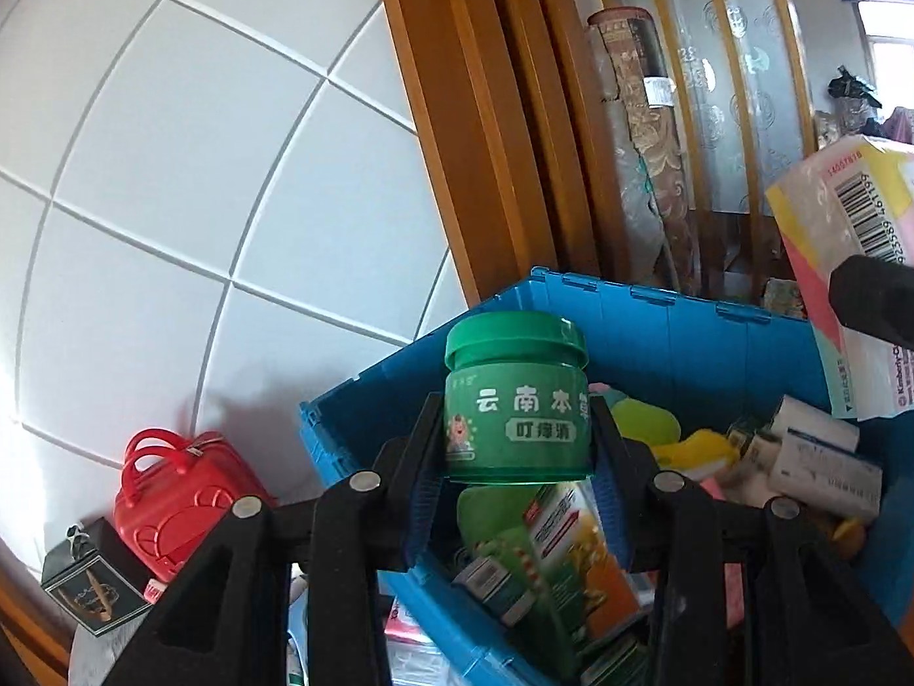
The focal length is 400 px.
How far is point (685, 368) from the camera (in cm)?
45.0
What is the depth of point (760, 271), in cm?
124.5
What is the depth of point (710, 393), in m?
0.429
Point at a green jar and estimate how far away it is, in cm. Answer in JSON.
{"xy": [515, 387], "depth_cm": 9.2}
